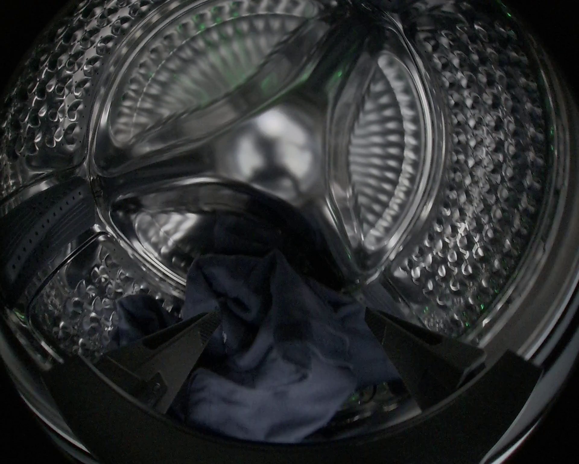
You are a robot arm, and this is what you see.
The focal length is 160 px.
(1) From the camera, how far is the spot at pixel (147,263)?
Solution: Roughly 16.6 centimeters.
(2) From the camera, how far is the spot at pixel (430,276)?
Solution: Roughly 17.6 centimeters.
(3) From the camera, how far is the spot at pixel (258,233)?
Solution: Roughly 18.8 centimeters.
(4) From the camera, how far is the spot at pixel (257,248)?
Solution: Roughly 19.0 centimeters.
